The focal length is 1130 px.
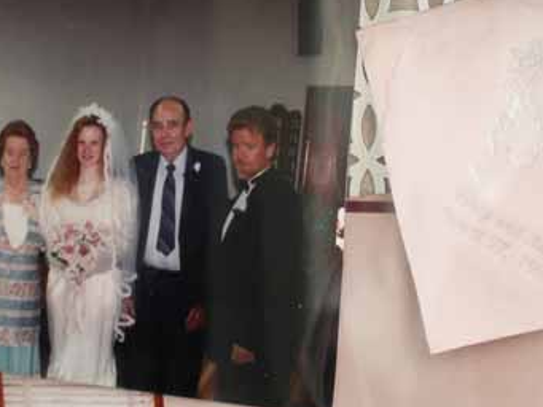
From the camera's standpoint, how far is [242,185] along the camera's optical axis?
426 millimetres

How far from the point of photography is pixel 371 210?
410 mm

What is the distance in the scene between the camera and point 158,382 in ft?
1.45

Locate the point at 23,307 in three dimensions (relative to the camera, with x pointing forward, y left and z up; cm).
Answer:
(46, 10, -4)

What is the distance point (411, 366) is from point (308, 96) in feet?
0.35

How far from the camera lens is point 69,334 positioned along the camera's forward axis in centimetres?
45

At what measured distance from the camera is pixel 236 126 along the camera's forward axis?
426mm

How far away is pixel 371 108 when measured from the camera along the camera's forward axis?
16.2 inches

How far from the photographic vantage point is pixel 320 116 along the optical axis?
0.41 m

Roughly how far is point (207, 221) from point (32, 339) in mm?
91

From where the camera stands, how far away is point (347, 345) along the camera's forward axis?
0.42 m

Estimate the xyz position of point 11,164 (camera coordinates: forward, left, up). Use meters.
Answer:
(0.46, 0.11, 0.02)

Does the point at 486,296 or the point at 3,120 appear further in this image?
the point at 3,120

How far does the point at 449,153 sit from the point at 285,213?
0.07 meters

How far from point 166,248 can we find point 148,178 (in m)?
0.03

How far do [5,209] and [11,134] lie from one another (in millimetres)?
31

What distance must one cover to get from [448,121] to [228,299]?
11 cm

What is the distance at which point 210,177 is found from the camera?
0.43 meters

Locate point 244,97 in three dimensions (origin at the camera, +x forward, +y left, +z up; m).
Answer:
(0.42, 0.01, 0.04)
